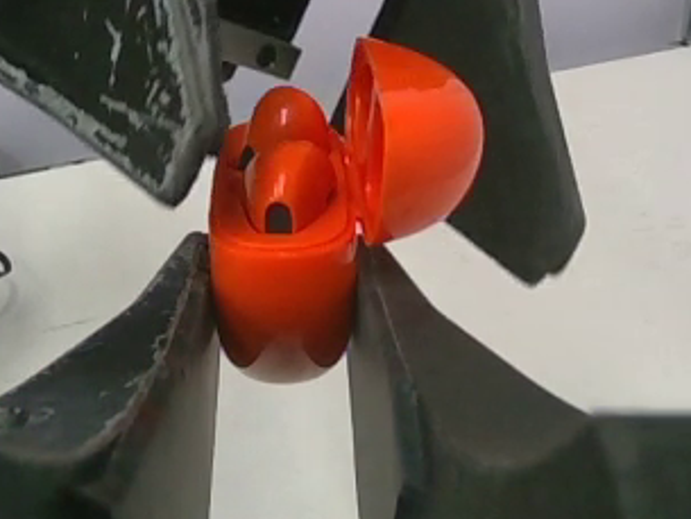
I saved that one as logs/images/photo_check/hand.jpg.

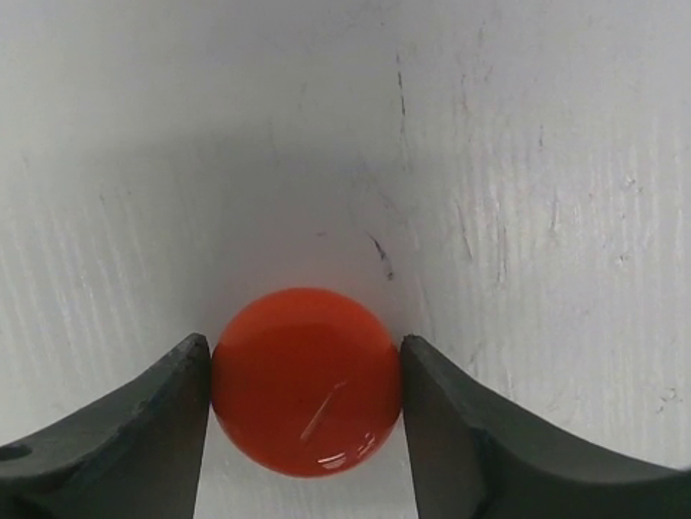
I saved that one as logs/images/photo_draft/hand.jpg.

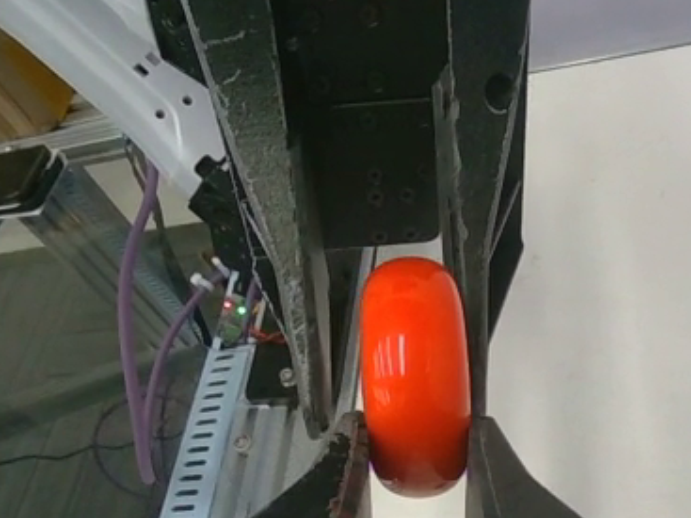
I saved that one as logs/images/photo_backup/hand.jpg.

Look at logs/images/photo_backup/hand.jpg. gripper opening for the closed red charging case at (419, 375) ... 0.020 meters
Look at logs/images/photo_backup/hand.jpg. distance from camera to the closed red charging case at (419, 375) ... 0.130 meters
